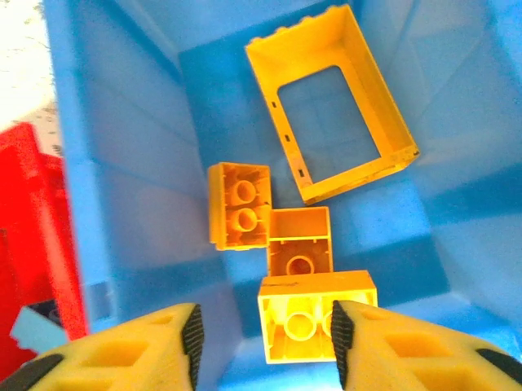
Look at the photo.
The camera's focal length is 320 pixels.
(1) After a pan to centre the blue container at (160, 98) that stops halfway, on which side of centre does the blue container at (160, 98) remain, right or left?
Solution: Left.
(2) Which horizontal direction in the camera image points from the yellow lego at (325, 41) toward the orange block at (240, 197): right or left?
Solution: Left.
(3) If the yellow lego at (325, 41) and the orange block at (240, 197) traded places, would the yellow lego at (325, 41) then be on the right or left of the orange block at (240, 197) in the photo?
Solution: Left.
